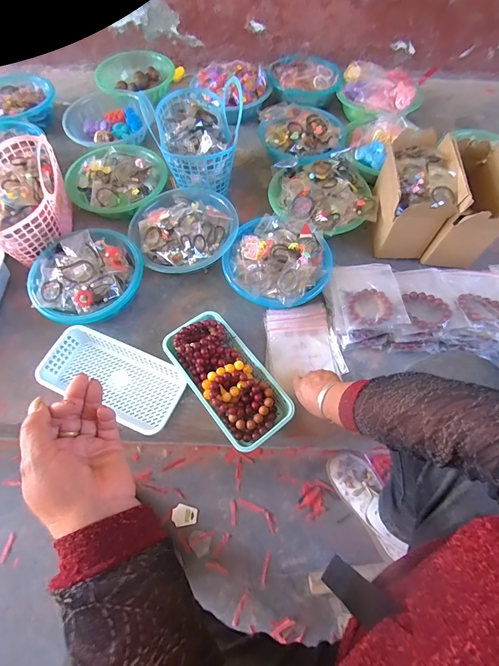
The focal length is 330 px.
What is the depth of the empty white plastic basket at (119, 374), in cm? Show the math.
Edges: (51, 347), (175, 408)
Real span ~ 26.4 cm
Span in pixels = sqrt((175 - 51)**2 + (408 - 347)**2) = 138 px
Distance from the camera = focal length * real span / span in pixels = 330 * 26.4 / 138 = 63.1 cm
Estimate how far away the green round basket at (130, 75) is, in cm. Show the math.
Edges: (100, 63), (172, 84)
Real span ~ 23.2 cm
Span in pixels = sqrt((172 - 100)**2 + (84 - 63)**2) = 75 px
Distance from the camera = focal length * real span / span in pixels = 330 * 23.2 / 75 = 102.1 cm
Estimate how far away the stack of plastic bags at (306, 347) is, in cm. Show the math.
Edges: (264, 317), (292, 394)
Real span ~ 16.6 cm
Span in pixels = sqrt((292 - 264)**2 + (394 - 317)**2) = 82 px
Distance from the camera = focal length * real span / span in pixels = 330 * 16.6 / 82 = 66.8 cm
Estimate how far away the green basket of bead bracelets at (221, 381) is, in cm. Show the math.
Edges: (182, 325), (272, 436)
Real span ~ 26.4 cm
Span in pixels = sqrt((272 - 182)**2 + (436 - 325)**2) = 143 px
Distance from the camera = focal length * real span / span in pixels = 330 * 26.4 / 143 = 60.9 cm
